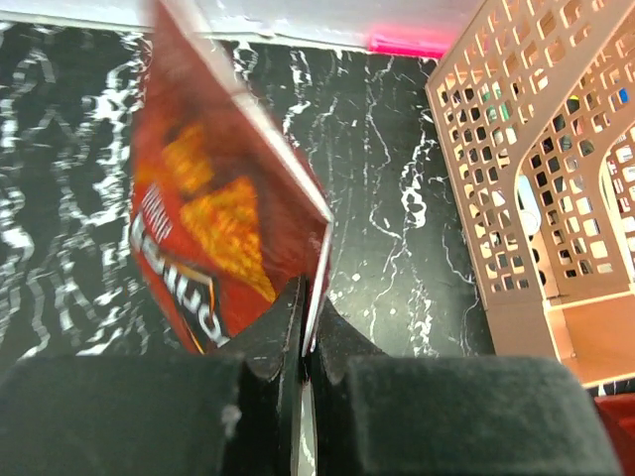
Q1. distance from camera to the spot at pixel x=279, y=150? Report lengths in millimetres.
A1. 129 millimetres

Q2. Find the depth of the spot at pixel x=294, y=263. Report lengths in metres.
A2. 0.138 metres

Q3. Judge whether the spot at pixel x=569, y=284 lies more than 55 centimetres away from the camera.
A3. no

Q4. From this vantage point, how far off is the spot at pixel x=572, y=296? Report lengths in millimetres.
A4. 357 millimetres

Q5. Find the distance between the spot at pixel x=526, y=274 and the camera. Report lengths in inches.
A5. 12.5 inches

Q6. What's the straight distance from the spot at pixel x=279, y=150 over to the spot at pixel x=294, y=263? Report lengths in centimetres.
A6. 3.9 centimetres

